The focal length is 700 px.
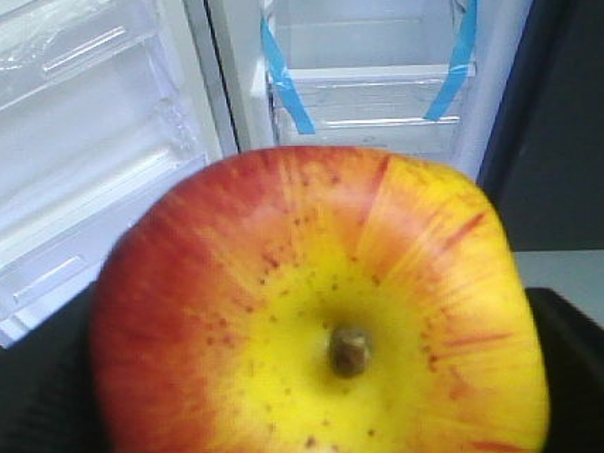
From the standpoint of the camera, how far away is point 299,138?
1065 mm

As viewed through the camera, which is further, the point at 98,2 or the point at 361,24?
the point at 361,24

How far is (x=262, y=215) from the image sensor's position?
9.8cm

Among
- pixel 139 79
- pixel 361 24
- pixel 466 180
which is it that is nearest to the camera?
pixel 466 180

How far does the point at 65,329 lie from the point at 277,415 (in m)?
0.03

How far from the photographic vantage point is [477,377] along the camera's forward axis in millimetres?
93

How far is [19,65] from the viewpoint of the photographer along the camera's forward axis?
532 millimetres

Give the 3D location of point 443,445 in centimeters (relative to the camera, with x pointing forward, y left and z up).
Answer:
(9.1, -1.8, -2.7)

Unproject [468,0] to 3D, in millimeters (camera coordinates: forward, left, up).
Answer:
(952, -235, 317)

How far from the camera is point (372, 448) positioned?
0.09 m

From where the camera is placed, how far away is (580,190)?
3.311 feet

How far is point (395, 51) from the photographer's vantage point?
1.24 m

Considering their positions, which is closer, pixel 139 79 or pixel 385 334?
pixel 385 334

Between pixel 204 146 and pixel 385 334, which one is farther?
pixel 204 146

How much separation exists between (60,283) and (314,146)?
731mm

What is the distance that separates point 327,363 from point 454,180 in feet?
0.11

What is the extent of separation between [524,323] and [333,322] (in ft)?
0.09

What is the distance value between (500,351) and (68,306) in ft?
0.21

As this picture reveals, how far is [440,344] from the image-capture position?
3.71 inches

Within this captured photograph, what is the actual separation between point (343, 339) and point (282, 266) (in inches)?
0.51

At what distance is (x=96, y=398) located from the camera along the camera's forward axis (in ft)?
0.32

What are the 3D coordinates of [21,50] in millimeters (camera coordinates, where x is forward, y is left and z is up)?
(523, 209, 132)

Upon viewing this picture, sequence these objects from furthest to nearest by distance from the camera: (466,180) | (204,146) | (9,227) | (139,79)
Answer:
(204,146), (9,227), (139,79), (466,180)
